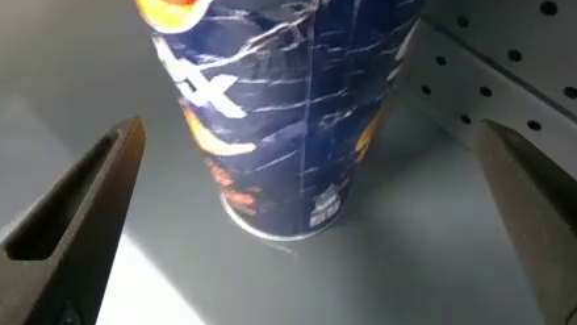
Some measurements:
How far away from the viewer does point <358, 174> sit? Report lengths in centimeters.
22.8 centimeters
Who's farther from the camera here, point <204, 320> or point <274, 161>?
Point <204, 320>
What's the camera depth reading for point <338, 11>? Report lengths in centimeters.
7.6 centimeters
